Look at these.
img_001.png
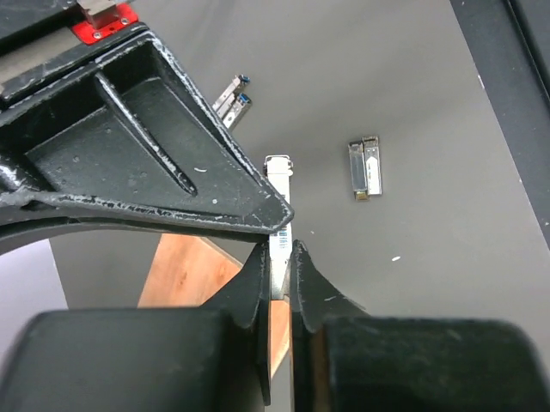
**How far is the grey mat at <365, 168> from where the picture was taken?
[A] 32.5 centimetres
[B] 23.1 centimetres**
A

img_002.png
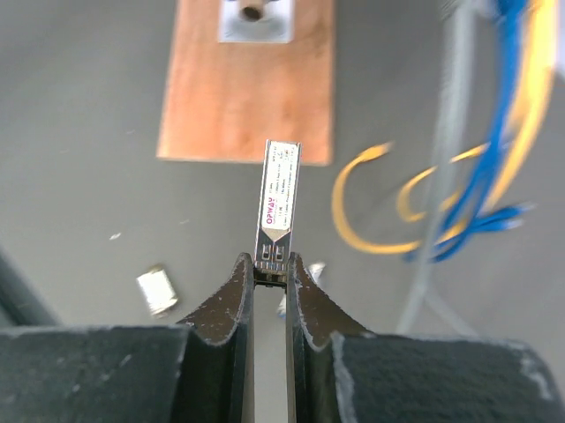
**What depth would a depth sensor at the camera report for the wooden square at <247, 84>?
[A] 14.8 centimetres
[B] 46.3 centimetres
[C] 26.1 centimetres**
B

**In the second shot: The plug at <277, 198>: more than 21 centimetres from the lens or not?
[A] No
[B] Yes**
A

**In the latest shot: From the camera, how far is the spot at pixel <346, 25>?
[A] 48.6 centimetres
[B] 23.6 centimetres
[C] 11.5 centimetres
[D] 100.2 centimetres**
A

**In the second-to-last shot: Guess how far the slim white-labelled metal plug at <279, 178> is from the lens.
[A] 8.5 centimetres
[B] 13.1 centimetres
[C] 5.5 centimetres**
B

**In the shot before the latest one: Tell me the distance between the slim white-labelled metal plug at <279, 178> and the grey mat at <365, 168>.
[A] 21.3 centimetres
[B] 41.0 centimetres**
A

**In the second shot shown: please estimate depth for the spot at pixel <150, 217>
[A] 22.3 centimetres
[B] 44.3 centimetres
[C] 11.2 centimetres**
B

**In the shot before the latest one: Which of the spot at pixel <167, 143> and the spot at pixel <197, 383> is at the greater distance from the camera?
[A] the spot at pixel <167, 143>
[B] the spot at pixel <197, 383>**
A

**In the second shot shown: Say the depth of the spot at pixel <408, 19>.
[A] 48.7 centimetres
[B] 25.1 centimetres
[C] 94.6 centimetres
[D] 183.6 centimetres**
A

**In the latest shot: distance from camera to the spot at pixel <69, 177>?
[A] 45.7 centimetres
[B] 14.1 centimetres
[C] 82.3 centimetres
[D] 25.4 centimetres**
A

